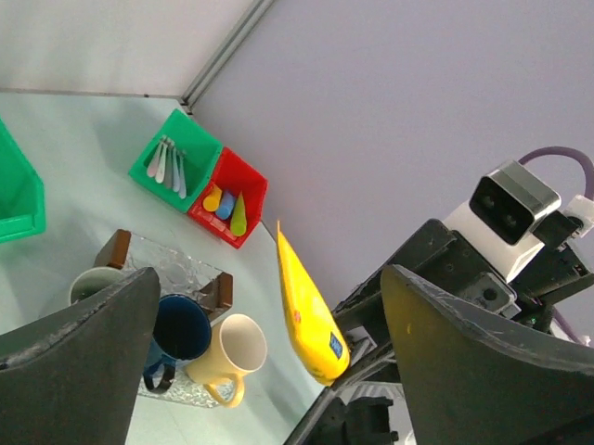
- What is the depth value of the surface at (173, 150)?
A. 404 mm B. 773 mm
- B.
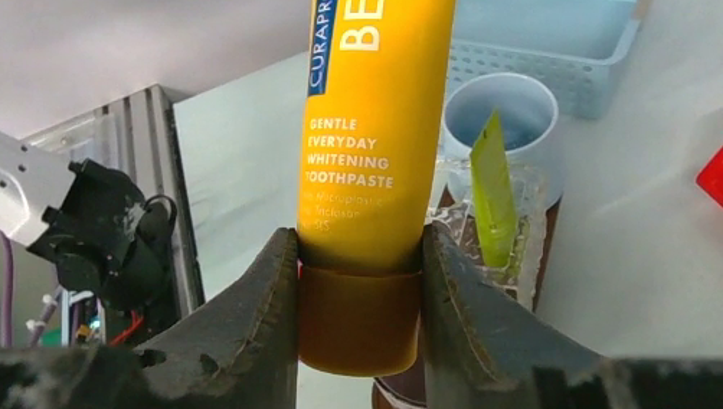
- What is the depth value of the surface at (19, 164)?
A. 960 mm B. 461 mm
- B.
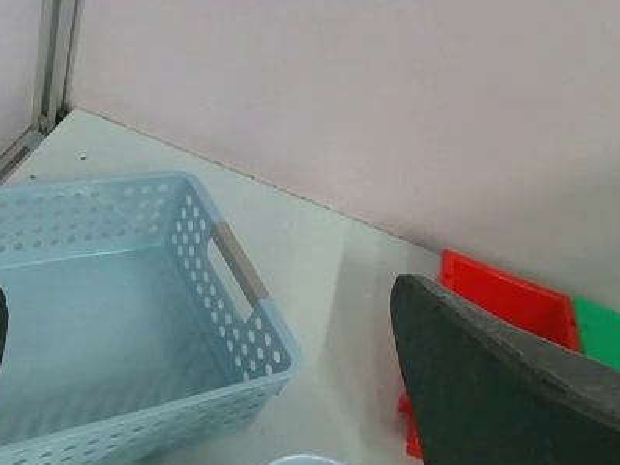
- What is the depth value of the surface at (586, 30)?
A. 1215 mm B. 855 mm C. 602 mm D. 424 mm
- C.
